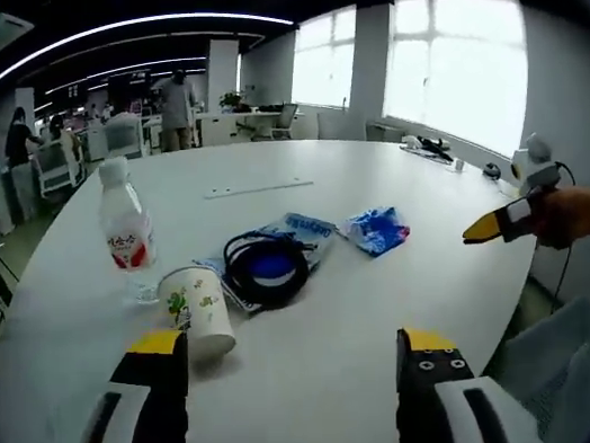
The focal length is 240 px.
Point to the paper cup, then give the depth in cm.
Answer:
[198,308], 18.9 cm

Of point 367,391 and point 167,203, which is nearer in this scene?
point 367,391

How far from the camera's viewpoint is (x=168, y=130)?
7.846 feet

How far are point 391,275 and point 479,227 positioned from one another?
151 mm

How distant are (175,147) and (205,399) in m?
2.930

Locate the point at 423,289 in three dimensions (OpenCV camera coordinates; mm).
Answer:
(191, 98, 304)

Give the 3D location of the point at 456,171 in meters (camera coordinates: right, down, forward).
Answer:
(0.899, -0.283, 1.081)

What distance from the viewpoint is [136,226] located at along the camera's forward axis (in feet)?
0.659

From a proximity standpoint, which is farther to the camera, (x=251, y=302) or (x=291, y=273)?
(x=291, y=273)

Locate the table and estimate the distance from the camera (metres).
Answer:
(295, 413), 0.158 metres

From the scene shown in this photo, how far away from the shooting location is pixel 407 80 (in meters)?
2.303

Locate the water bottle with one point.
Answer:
(127,232)

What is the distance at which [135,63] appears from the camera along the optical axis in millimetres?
3750

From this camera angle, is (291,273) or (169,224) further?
(169,224)

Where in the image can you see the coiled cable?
[267, 267]

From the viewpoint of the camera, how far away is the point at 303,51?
3.916 metres

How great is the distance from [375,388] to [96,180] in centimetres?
98.7

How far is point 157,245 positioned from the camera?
355mm

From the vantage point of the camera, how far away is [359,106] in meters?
3.089

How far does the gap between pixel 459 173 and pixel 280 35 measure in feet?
17.808

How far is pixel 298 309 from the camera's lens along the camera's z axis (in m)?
0.269
